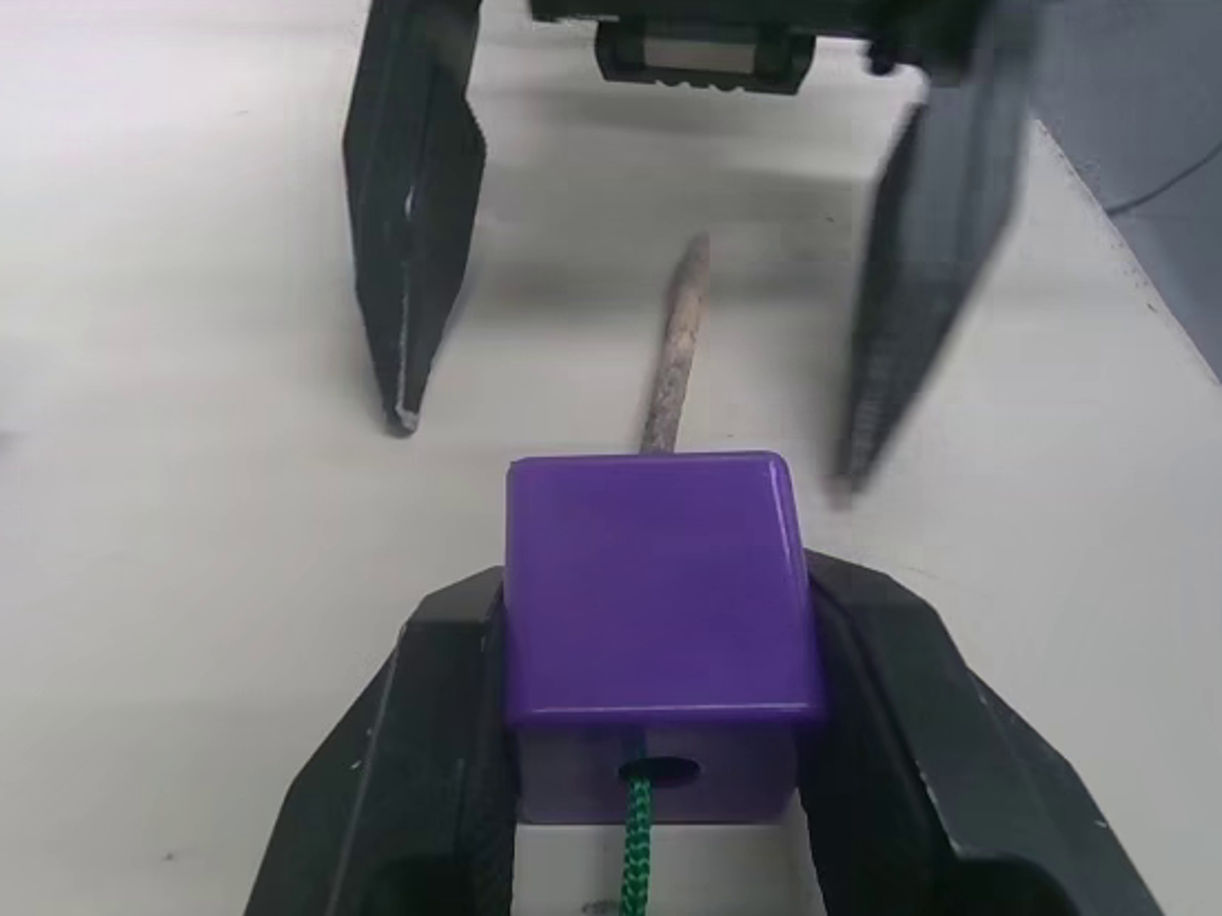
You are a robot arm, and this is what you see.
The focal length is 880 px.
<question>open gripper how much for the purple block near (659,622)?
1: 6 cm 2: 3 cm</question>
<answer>2: 3 cm</answer>
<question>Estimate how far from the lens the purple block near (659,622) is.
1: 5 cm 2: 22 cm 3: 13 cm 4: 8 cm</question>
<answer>4: 8 cm</answer>
